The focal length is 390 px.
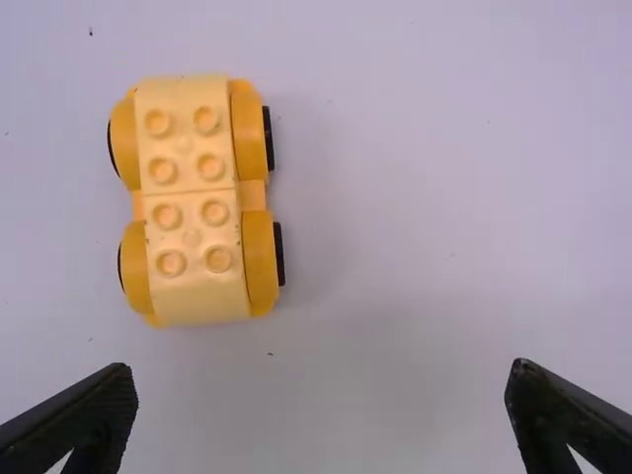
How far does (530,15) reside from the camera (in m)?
0.189

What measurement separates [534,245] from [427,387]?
85 mm

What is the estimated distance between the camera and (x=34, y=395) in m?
0.161

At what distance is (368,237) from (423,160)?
4.5cm

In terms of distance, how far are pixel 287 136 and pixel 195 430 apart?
136 mm

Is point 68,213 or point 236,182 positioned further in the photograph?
point 68,213

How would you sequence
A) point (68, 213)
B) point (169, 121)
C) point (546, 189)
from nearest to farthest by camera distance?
point (169, 121) < point (68, 213) < point (546, 189)

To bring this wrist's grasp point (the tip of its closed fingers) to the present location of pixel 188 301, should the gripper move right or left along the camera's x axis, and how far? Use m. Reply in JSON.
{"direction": "left", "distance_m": 0.045}

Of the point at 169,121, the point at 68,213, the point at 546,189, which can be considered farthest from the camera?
the point at 546,189

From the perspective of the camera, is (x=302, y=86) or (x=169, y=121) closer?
(x=169, y=121)

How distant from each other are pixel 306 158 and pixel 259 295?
0.069 meters

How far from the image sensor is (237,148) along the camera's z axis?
14.1 centimetres

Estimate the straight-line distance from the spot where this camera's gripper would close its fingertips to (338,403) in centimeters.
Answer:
8.7

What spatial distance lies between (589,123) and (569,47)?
3.9 centimetres

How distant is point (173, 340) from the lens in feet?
0.549

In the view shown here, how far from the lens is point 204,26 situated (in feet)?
0.570

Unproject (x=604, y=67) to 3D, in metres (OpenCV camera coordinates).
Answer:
(0.144, -0.087, 0.193)

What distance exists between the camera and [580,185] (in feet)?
0.619

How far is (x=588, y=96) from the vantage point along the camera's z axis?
0.627ft

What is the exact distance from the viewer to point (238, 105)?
0.458 feet

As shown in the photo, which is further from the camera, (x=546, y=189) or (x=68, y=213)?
(x=546, y=189)

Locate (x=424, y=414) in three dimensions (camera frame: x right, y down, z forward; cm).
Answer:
(4.9, 7.9, 17.7)

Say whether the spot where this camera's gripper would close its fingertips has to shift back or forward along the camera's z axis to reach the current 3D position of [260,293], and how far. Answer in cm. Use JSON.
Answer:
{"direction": "forward", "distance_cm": 4.7}

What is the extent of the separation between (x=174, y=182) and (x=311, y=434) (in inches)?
4.81

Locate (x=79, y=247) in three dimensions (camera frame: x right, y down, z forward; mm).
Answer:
(-102, 2, 165)

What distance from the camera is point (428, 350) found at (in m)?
0.178

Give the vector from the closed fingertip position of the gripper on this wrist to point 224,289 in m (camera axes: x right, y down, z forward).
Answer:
(-0.032, -0.018, 0.038)
